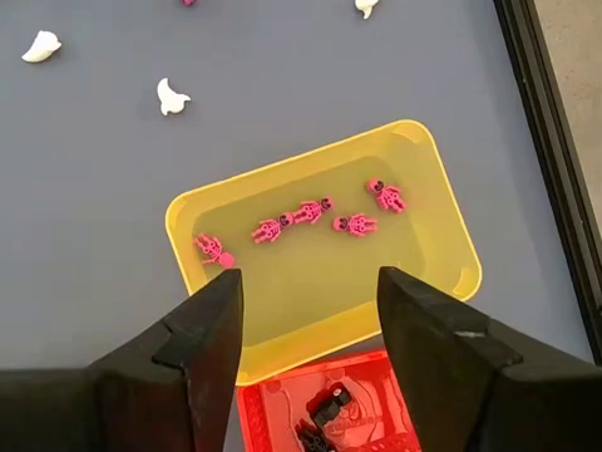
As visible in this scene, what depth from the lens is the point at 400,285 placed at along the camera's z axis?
0.095 metres

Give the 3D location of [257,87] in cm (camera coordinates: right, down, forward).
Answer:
(-3.6, -11.3, 33.1)

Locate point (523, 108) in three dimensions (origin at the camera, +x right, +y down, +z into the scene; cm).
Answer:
(19.0, -10.0, 36.3)

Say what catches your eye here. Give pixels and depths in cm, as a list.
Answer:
- red tray [285,396]: 31.6 cm

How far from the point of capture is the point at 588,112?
131.7 centimetres

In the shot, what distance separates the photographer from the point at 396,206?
331 millimetres

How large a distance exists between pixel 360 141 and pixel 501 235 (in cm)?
15.6

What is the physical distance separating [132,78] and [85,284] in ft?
0.546

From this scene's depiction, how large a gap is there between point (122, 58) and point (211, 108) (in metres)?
0.082

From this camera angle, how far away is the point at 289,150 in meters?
0.331

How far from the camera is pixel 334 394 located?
1.033 ft

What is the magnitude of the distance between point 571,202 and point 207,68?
313 mm

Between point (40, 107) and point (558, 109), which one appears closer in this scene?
point (40, 107)

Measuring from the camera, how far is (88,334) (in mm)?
298

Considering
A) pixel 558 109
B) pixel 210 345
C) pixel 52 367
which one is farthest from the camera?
pixel 558 109

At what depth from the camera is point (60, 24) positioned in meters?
0.312

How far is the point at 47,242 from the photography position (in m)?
0.298

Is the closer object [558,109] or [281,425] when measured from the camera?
[281,425]
